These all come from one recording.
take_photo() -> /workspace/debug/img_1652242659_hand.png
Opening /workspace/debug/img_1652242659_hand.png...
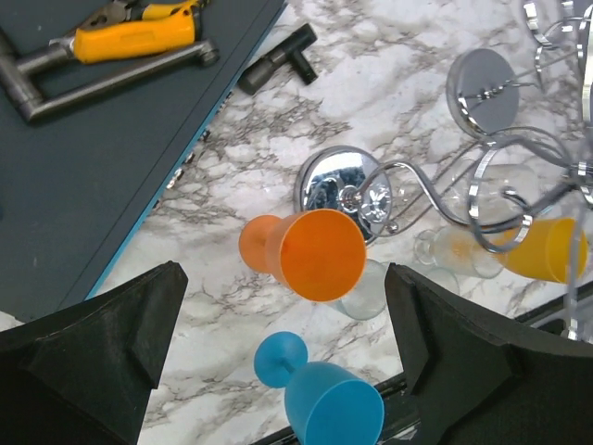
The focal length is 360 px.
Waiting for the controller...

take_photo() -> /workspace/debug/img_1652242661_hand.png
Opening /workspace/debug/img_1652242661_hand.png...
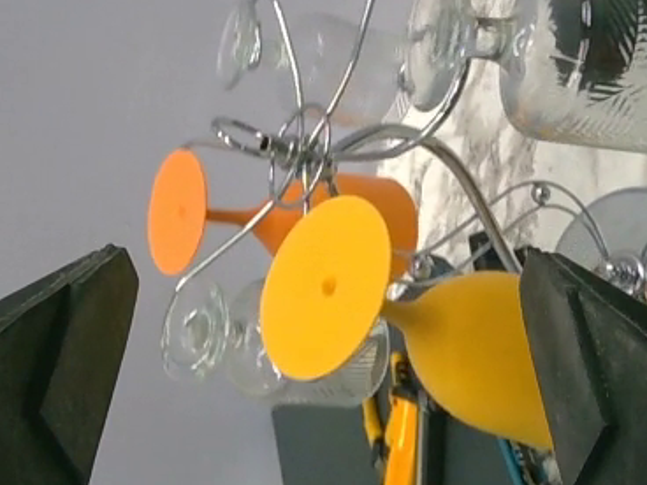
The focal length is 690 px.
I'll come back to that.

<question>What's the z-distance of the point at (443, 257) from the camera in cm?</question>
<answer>Around 70.7 cm.</answer>
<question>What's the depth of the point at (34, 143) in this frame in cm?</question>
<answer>Around 64.5 cm.</answer>
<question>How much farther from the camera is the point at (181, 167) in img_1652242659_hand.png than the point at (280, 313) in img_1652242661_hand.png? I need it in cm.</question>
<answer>13.2 cm.</answer>
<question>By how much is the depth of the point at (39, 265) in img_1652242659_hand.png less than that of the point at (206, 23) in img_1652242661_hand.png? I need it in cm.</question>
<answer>37.3 cm.</answer>
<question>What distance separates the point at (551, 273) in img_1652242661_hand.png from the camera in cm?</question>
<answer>Around 13.4 cm.</answer>
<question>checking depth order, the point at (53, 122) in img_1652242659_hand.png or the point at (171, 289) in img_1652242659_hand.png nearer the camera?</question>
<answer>The point at (171, 289) in img_1652242659_hand.png.</answer>
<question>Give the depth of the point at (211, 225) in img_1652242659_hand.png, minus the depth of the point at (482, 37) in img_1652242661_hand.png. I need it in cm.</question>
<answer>21.5 cm.</answer>
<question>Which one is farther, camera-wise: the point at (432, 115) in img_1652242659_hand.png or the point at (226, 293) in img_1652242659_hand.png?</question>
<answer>The point at (432, 115) in img_1652242659_hand.png.</answer>
